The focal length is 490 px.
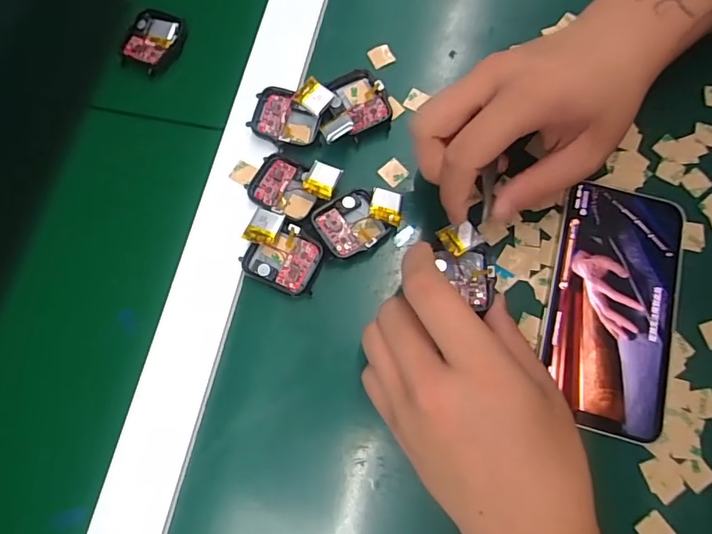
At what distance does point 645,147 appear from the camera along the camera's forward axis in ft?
1.055

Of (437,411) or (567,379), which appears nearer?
(437,411)

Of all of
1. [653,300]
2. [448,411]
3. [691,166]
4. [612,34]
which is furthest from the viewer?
[691,166]

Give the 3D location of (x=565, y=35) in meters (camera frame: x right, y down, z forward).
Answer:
(0.111, -0.123, 0.260)

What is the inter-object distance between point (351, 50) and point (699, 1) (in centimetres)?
20.4

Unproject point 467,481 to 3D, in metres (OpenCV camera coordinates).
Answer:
(0.050, 0.096, 0.219)

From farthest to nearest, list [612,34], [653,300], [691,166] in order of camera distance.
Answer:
[691,166]
[653,300]
[612,34]

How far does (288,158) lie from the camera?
0.316m

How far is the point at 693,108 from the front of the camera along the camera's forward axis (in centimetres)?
33.2

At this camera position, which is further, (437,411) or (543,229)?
(543,229)

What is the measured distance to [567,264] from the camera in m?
0.291

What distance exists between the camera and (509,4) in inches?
13.96

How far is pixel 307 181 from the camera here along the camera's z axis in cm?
29.8

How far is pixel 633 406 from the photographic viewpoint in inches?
10.54

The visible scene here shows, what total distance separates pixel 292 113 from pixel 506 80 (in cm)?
14.4

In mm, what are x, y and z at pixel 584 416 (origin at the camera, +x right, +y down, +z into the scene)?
(125, 81, 267)

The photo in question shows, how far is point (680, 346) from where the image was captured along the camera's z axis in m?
0.286

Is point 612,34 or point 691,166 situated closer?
point 612,34

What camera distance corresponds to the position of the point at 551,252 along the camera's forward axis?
0.988ft

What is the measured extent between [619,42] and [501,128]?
0.080 metres

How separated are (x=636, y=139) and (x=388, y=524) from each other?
28.5 centimetres

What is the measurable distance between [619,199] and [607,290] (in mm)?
60

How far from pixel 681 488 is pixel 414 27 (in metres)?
0.329
